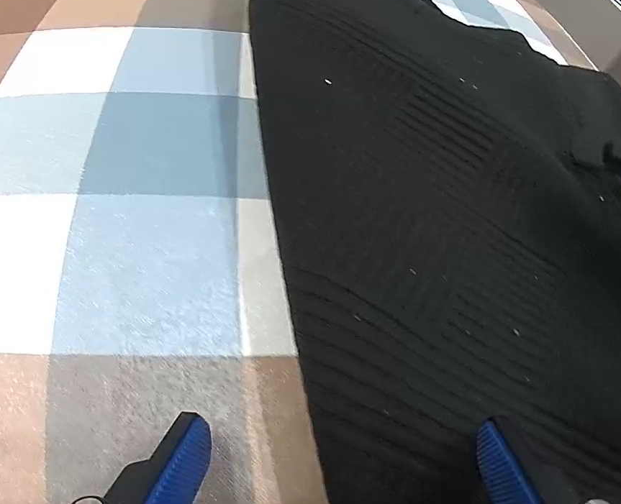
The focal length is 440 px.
Prompt: Please report the distance between the lens and the spot at (401, 454). Reply in plain English.
Response: In this image, the depth of the spot at (401, 454) is roughly 0.125 m.

Prompt: In three-dimensional space, how far apart are the spot at (293, 325) and the black rib-knit garment near (469, 253)? Reply in plain English.
Response: The straight-line distance between the spot at (293, 325) and the black rib-knit garment near (469, 253) is 0.077 m.

Prompt: farther from camera: the spot at (565, 124) than the black rib-knit garment near (469, 253)? Answer yes or no.
Response: yes

Prompt: What's the depth to the spot at (315, 405)? Reply in plain English.
Response: The distance between the camera and the spot at (315, 405) comes out to 0.131 m.

Prompt: What distance separates the spot at (397, 374) from the camera? Reply in plain English.
Response: Seen from the camera, the spot at (397, 374) lies at a depth of 0.138 m.

Prompt: 0.4 m — is the spot at (300, 256) closer than that to the camera? Answer yes or no.
Response: yes

Prompt: What's the distance to the spot at (293, 325) from the camera position? Reply in plain English.
Response: Judging by eye, the spot at (293, 325) is 0.144 m from the camera.

